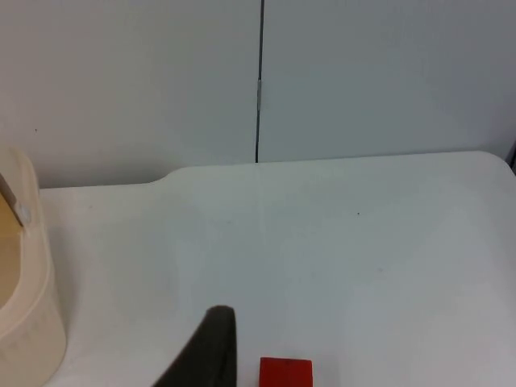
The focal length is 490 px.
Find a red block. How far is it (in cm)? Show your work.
Pixel: (286, 374)
Edge pixels: (260, 372), (312, 372)
Size in pixels = 312 - 260 = 52 px
Physical size ≈ 4.9 cm
Depth = focal length × physical size / size in pixels = 490 × 4.9 / 52 = 46.2 cm
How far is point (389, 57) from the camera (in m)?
0.595
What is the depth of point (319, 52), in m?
0.577
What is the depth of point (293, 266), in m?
0.594
